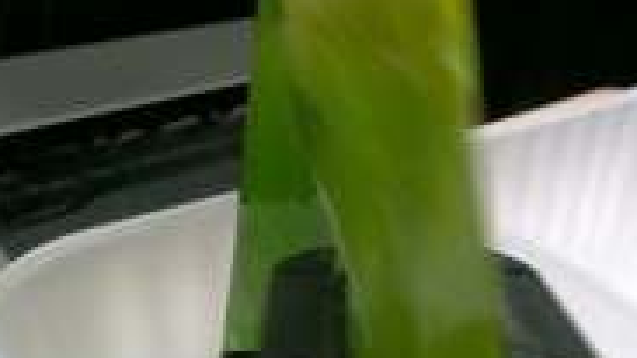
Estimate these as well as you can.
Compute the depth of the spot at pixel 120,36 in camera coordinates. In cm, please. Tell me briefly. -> The camera is separated from the spot at pixel 120,36 by 173.9 cm.
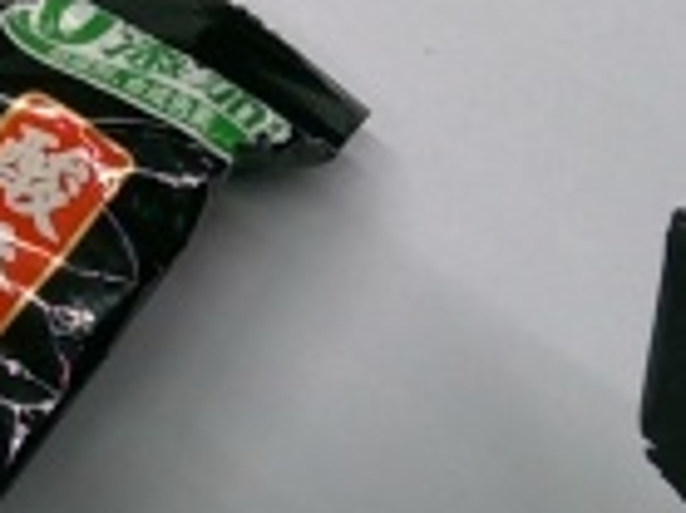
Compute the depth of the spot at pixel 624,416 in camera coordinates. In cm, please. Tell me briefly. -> The camera is separated from the spot at pixel 624,416 by 16.6 cm.
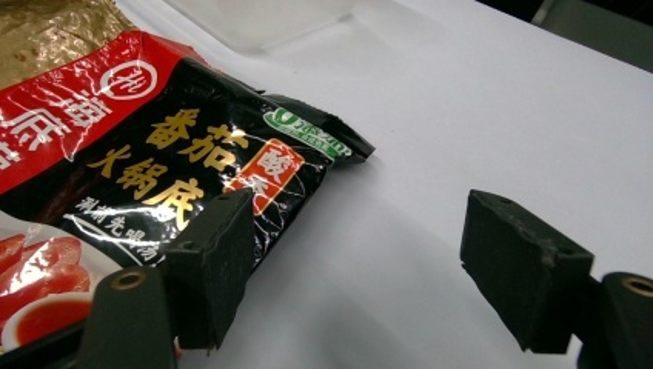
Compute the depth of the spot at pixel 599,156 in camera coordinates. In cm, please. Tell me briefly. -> The camera is separated from the spot at pixel 599,156 by 21.7 cm.
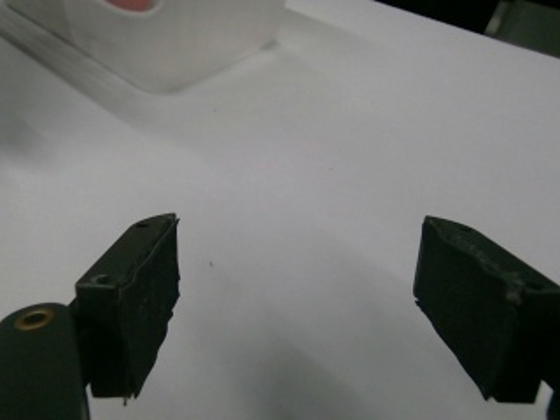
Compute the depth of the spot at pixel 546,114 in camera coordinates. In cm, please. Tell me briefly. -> The camera is separated from the spot at pixel 546,114 by 26.5 cm.
